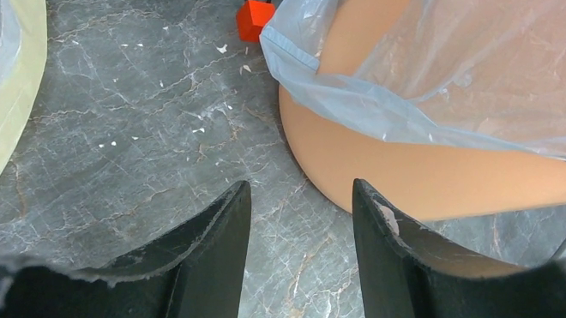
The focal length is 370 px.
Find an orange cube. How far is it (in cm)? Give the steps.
Location: (255, 13)
Edges: (241, 38), (261, 2)
Size in pixels = sqrt((261 - 241)^2 + (38 - 2)^2) = 41 px
Real size ≈ 3.5 cm
Distance = focal length * real size / size in pixels = 370 * 3.5 / 41 = 31.6 cm
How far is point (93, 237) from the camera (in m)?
0.214
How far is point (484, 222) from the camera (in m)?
0.444
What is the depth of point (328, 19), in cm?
22.3
